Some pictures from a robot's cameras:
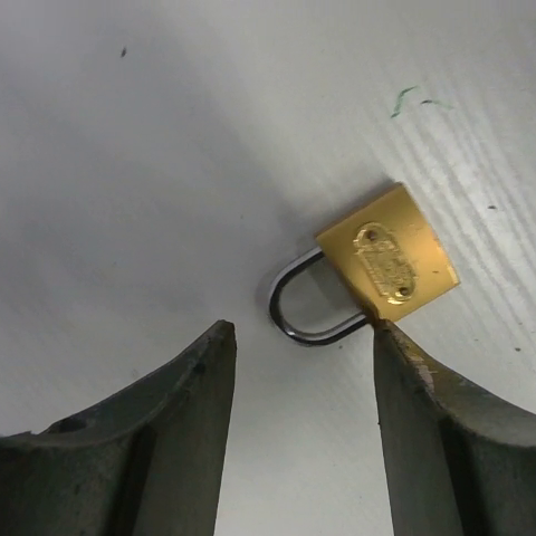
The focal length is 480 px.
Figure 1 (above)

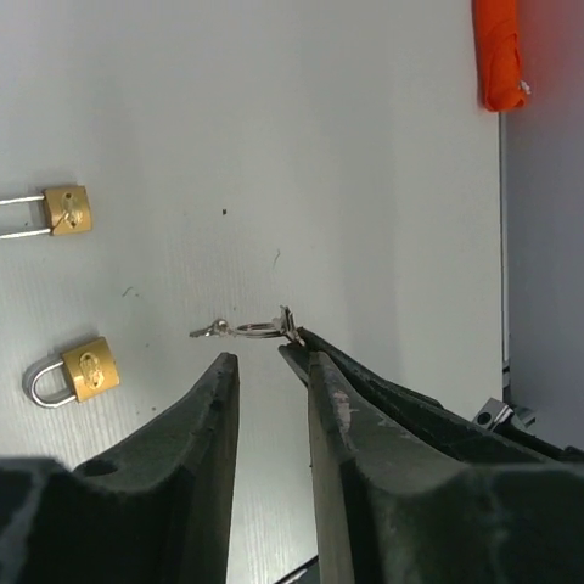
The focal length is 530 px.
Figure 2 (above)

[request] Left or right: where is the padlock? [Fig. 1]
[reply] right
